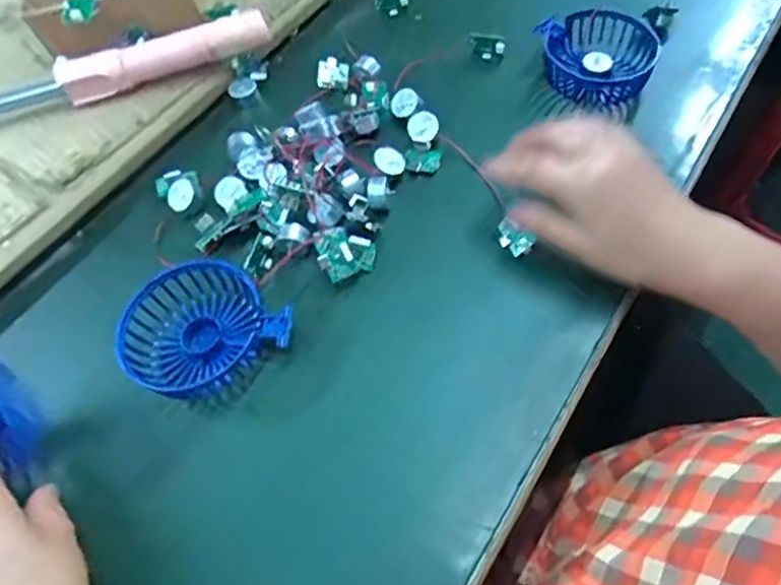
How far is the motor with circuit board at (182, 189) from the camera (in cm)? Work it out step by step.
Opposite edges: (156, 191), (202, 191)
Actual size ≈ 3.6 cm
Apparent size = 202 - 156 = 46 px
Focal length ≈ 580 px
Depth = focal length × actual size / apparent size = 580 × 3.6 / 46 = 45.4 cm
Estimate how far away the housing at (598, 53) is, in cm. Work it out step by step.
Opposite edges: (543, 52), (660, 52)
Actual size ≈ 9.8 cm
Apparent size = 660 - 543 = 117 px
Depth = focal length × actual size / apparent size = 580 × 9.8 / 117 = 48.6 cm
